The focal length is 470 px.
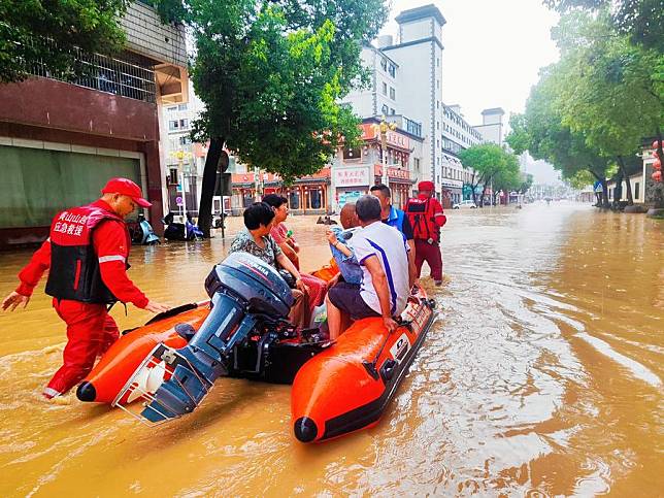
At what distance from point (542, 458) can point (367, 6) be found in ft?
58.5

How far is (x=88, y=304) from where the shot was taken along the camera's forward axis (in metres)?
3.39

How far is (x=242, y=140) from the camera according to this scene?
15281mm

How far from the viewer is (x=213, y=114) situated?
14867mm

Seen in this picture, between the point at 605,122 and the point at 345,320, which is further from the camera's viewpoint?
the point at 605,122

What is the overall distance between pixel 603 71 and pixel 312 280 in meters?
17.6

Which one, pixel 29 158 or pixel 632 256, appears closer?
pixel 632 256

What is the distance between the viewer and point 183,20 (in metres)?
14.9

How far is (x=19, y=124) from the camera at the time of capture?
1295 centimetres

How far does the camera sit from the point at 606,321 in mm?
5605

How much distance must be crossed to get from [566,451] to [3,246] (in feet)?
49.3

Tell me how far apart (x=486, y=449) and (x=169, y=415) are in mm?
1926

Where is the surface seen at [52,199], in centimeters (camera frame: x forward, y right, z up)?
(1415, -851, 150)

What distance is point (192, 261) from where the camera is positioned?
1144cm

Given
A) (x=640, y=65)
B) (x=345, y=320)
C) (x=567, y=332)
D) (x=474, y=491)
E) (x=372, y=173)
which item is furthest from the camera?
(x=372, y=173)

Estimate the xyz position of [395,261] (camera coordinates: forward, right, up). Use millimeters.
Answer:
(3707, 505, -99)

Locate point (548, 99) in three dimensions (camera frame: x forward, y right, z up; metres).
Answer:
(35.91, 16.66, 11.53)

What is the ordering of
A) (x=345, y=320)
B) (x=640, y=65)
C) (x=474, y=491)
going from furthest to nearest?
(x=640, y=65), (x=345, y=320), (x=474, y=491)

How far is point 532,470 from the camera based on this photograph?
262 centimetres

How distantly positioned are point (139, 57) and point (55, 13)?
7861mm

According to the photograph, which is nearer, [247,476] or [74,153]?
[247,476]

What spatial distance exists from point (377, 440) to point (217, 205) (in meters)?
52.1

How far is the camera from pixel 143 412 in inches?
107
